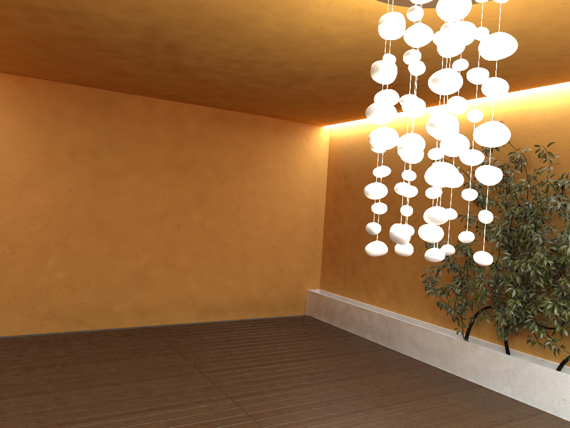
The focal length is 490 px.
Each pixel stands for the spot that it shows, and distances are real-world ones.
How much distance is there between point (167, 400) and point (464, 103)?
328cm

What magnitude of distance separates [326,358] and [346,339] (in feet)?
3.05

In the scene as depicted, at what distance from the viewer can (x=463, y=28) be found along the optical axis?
8.39 feet

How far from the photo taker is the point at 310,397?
174 inches

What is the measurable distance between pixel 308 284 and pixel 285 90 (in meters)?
3.40

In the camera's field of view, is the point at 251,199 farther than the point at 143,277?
Yes

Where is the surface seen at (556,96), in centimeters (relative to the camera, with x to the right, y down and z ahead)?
(261, -112, 473)

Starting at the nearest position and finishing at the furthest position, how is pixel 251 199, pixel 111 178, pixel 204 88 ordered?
1. pixel 204 88
2. pixel 111 178
3. pixel 251 199

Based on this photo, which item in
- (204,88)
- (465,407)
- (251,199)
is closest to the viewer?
(465,407)

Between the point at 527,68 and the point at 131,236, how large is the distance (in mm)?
4846

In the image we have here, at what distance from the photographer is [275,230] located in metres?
7.47

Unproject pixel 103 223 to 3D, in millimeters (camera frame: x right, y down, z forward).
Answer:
(-2282, 122, 6197)

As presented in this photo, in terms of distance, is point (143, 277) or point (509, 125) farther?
point (143, 277)

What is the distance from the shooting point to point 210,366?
16.7 ft

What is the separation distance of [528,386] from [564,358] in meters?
0.42

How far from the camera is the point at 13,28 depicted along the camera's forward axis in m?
4.00

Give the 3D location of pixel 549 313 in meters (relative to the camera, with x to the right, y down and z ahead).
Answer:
(2.28, 0.86, 4.26)

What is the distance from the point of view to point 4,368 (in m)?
4.65

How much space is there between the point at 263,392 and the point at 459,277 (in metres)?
2.34

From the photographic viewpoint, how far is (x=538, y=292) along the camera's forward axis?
4.54m

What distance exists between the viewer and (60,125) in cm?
589

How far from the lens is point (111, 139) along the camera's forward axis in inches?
244

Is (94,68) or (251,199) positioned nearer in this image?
(94,68)
